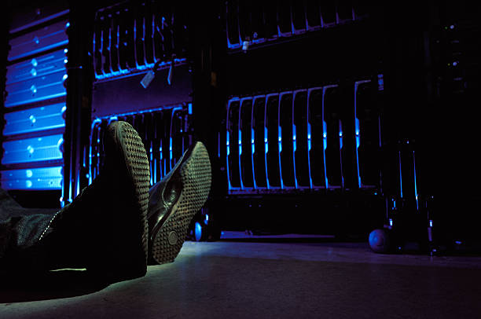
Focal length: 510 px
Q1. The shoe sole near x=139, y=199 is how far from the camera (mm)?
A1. ~881 millimeters.

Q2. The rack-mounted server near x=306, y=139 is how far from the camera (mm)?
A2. ~1496 millimeters.

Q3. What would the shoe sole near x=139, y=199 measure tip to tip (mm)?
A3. ~264 millimeters.

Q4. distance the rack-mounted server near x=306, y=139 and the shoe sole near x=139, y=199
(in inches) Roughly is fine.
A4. ~29 inches.

